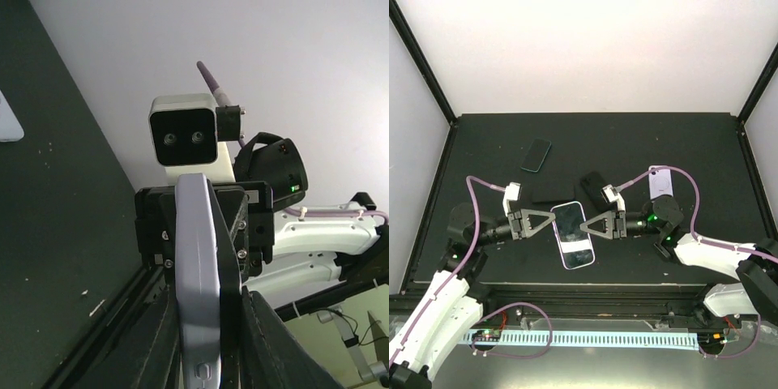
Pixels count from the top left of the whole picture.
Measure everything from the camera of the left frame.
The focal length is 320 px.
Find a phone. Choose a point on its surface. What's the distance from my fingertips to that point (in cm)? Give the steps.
Where the fingertips would meet: pixel (209, 307), depth ≈ 9.6 cm
Phone: pixel (199, 276), depth ≈ 8.6 cm
Ahead = object depth - fingertip depth = 8.6 - 9.6 = -1.0 cm
Right of the fingertips ≈ -0.3 cm
Down from the fingertips ≈ -1.2 cm
Total distance = sqrt(ahead^2 + right^2 + down^2) = sqrt((-1.0)^2 + (-0.3)^2 + (-1.2)^2) = 1.6 cm
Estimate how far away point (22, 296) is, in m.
0.357
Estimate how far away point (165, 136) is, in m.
0.201
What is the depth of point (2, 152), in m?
0.425
